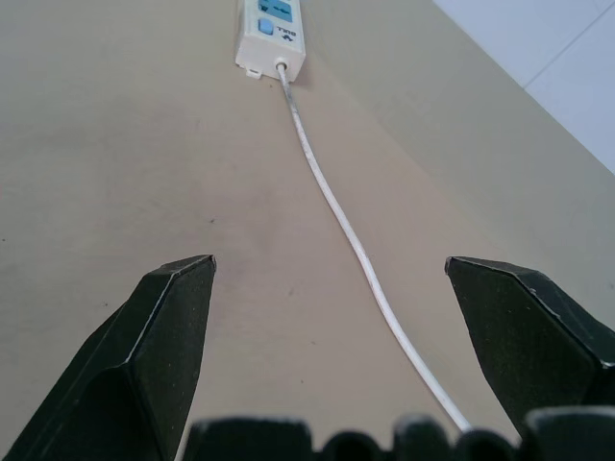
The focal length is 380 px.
[request] the camera and the surface at (304,174) more than 20 cm apart? Return JSON.
[reply] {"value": true}
[request] How much is the distance from the surface at (304,122) to the surface at (86,184), in centimeters? Return JSON.
[reply] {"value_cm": 18.6}
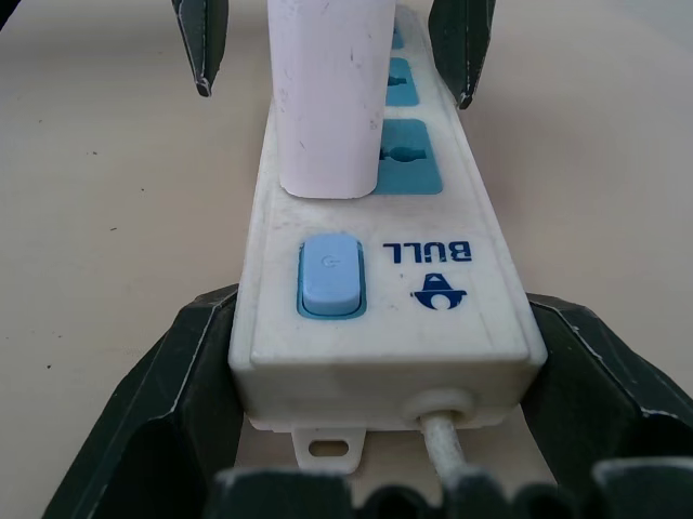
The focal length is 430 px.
[request] the camera and the surface at (277,65) more than 17 cm apart? Return JSON.
[reply] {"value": false}
[request] How much is the distance from the power strip located at (379,315) to the surface at (283,238), in centimeters? Return JSON.
[reply] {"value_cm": 2.6}
